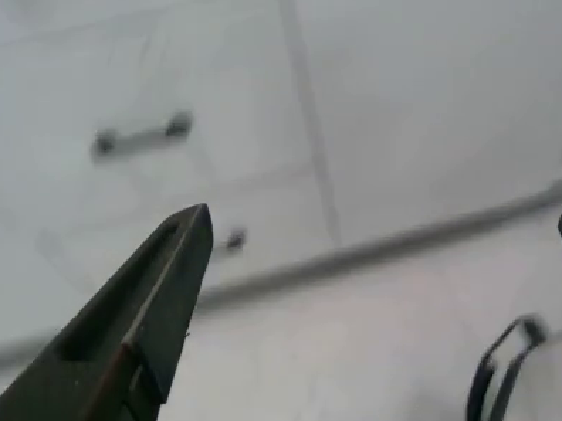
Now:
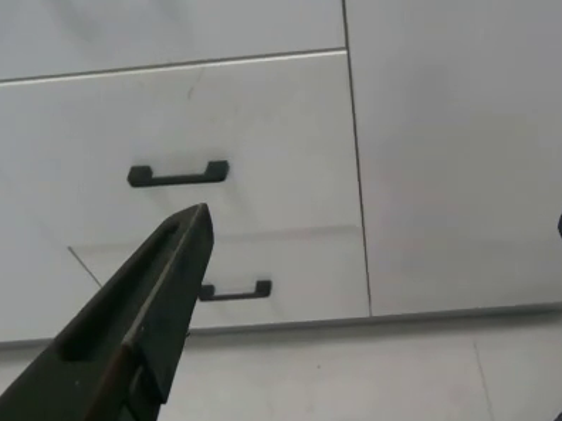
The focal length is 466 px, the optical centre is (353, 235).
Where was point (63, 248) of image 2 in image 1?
[33, 234]
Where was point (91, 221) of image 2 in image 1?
[59, 200]
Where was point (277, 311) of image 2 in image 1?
[250, 261]
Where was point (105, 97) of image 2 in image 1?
[60, 66]
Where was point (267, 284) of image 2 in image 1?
[239, 237]
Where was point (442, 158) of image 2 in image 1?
[379, 81]
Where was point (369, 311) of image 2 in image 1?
[334, 243]
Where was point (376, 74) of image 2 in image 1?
[311, 9]
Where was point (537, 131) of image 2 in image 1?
[455, 44]
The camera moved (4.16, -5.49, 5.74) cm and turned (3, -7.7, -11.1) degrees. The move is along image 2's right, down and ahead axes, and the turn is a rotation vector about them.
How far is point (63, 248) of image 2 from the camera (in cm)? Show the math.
Same point in image 1: (33, 234)
Lens distortion: small
Without the rotation = (33, 234) rotated by (-3, 7.7, 11.1) degrees = (121, 206)
Disparity in x = 121 - 63 = 58 px
Pixels from centre = 121 - 353 = -232 px
Depth = (focal length × move right - pixels from centre × move ahead) / disparity = (466 × 4.16 - (-232) × 5.74) / 58 = (1938.56 - (-1331.68)) / 58 = 3270.24 / 58 = 56.4 cm
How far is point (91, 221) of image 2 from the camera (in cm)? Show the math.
Same point in image 1: (59, 200)
Lens distortion: small
Without the rotation = (59, 200) rotated by (-3, 7.7, 11.1) degrees = (150, 180)
Disparity in x = 150 - 91 = 59 px
Pixels from centre = 150 - 353 = -203 px
Depth = (focal length × move right - pixels from centre × move ahead) / disparity = (466 × 4.16 - (-203) × 5.74) / 59 = (1938.56 - (-1165.22)) / 59 = 3103.78 / 59 = 52.6 cm
